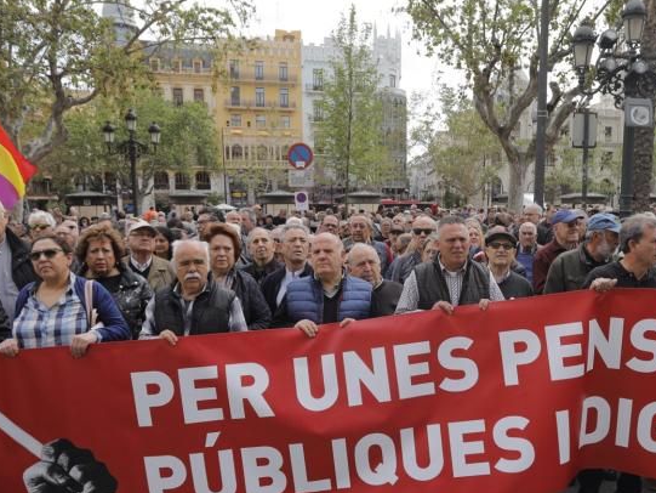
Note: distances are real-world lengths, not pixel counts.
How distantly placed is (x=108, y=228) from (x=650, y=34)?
920 centimetres

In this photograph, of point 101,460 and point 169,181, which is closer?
point 101,460

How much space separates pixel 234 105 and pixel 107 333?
62.5 metres

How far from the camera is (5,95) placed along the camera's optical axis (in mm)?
15056

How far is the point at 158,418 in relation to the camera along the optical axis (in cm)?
351

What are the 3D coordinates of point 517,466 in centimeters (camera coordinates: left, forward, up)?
(-105, 334, -122)

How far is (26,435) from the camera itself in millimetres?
3596

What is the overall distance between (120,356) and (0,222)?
216 cm

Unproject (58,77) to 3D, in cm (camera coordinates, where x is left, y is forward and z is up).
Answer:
(582, 1552, 367)

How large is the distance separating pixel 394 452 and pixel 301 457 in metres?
0.51

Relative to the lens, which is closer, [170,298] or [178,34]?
[170,298]

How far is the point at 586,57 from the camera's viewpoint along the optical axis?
1102cm

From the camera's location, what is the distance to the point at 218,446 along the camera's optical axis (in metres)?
3.47

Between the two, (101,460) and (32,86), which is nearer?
(101,460)

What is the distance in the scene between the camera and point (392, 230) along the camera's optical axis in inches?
388

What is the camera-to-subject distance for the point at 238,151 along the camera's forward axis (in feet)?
210

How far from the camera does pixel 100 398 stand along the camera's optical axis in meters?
3.55

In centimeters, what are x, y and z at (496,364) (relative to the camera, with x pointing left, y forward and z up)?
(-94, 340, -66)

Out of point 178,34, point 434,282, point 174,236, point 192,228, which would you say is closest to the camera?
point 434,282

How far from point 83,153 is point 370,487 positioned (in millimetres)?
46357

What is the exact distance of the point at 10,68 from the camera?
14.8 metres

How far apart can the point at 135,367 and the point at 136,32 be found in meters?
14.5

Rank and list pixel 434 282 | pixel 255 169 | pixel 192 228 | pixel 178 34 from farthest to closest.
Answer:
1. pixel 255 169
2. pixel 178 34
3. pixel 192 228
4. pixel 434 282
